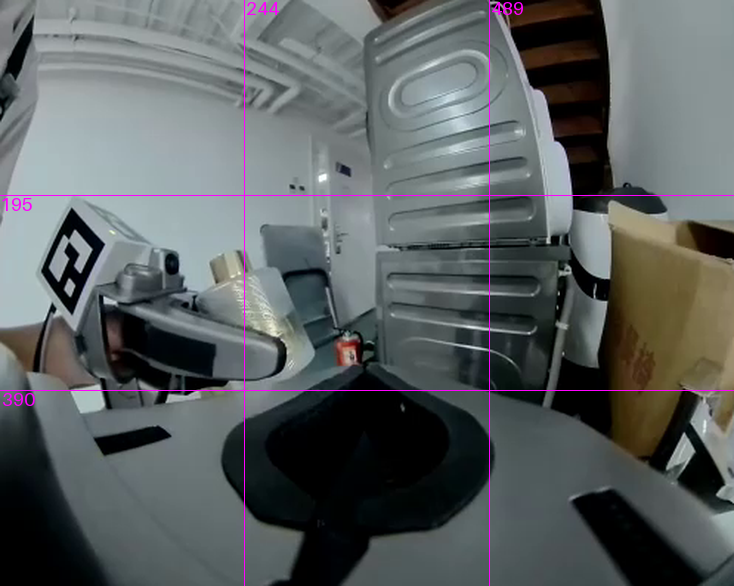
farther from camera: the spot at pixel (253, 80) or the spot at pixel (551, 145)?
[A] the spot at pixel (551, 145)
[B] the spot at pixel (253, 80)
B
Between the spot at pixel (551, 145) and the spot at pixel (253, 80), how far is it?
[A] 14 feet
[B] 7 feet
B
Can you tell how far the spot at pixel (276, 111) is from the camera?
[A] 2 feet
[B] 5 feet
B
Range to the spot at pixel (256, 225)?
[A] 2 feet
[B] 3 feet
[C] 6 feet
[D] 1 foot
C
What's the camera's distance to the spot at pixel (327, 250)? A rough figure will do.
7 feet
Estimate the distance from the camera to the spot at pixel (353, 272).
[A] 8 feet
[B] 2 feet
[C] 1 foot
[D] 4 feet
A
